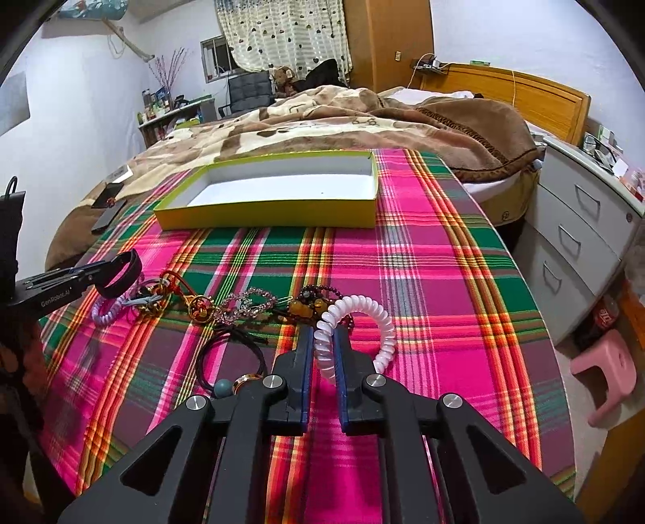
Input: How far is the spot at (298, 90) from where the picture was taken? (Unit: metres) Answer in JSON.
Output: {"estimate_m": 1.919}
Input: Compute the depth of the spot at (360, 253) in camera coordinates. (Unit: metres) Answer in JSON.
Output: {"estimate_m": 0.217}
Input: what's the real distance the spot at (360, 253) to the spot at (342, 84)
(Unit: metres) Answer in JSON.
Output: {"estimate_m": 2.679}
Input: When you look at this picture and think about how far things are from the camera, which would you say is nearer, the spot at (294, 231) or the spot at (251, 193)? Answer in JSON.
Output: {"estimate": "spot at (294, 231)"}
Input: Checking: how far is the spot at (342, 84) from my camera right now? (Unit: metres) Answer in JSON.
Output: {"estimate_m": 2.062}
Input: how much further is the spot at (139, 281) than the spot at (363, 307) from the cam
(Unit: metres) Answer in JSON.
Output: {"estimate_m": 0.069}
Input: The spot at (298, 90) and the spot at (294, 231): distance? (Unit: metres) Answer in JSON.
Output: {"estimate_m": 2.380}
